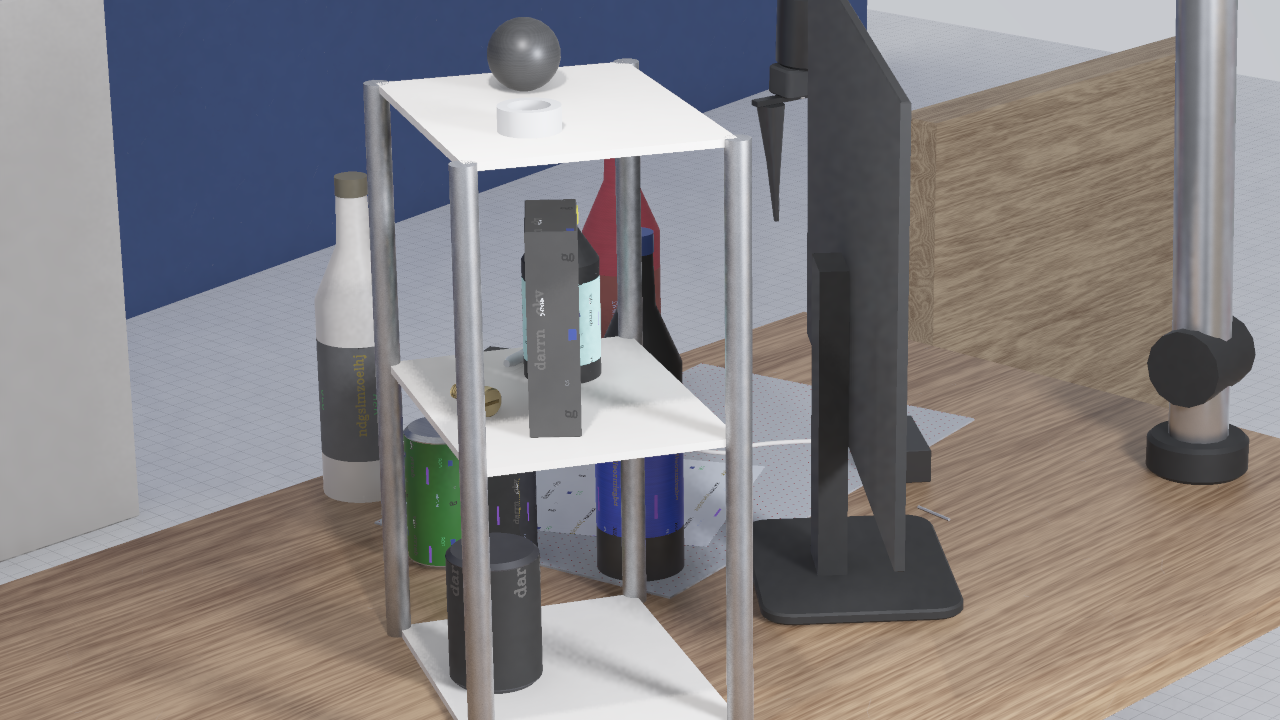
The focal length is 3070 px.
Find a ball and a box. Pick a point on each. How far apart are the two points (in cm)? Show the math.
Ball: pixel (523, 54), depth ~ 232.5 cm
Box: pixel (552, 318), depth ~ 226.2 cm
Difference across the image ~ 20.2 cm
Depth difference = 232.5 - 226.2 = 6.3 cm
Straight-line distance = sqrt(difference across the image**2 + depth difference**2) = sqrt(20.2**2 + 6.3**2) = 21.2 cm
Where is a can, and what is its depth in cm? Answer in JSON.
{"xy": [508, 612], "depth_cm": 238.4}
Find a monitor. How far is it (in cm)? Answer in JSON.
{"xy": [855, 356], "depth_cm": 252.2}
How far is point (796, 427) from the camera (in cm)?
300.0
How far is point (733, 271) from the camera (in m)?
2.235
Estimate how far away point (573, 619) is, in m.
2.547
